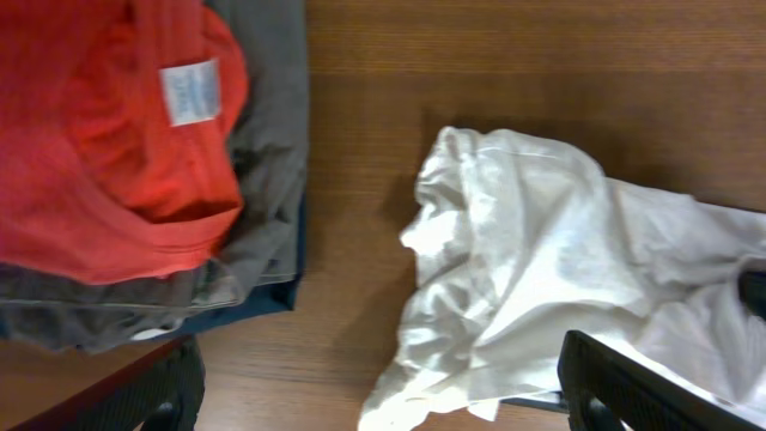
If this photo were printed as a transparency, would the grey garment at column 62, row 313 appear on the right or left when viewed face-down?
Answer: Right.
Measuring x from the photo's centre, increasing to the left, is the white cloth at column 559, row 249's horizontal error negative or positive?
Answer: Negative.
